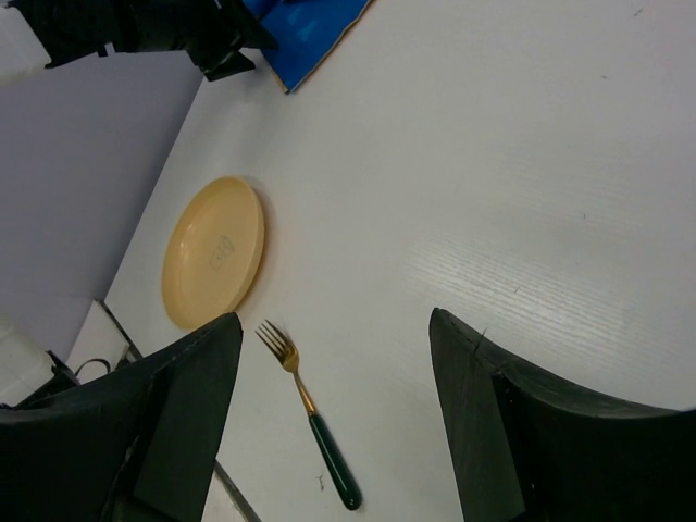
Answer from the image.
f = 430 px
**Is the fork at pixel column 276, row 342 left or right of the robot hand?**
Left.

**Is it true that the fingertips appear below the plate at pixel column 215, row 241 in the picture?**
Yes.

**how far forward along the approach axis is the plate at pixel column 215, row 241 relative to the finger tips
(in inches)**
About 11.7 inches.

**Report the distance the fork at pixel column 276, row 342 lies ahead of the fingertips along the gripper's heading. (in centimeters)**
About 13.7 centimeters.

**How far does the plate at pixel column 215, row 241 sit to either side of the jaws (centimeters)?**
16.7 centimeters left.

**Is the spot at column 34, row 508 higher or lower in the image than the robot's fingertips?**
Lower.

